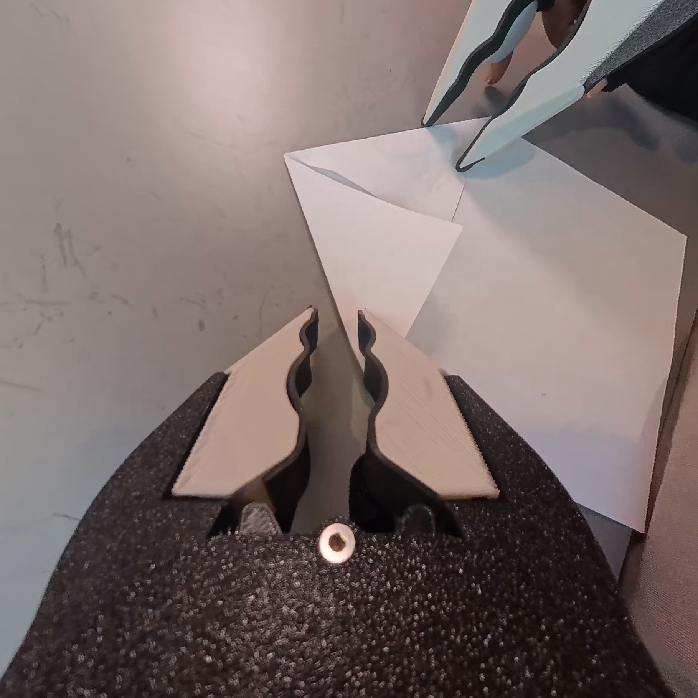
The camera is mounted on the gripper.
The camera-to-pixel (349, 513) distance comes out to 15.1 centimeters.
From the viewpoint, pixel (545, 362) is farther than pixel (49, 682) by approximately 15.3 centimeters.
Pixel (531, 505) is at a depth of 6.3 centimeters.
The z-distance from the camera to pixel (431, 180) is 19.8 centimeters.
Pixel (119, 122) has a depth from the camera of 15.9 centimeters.
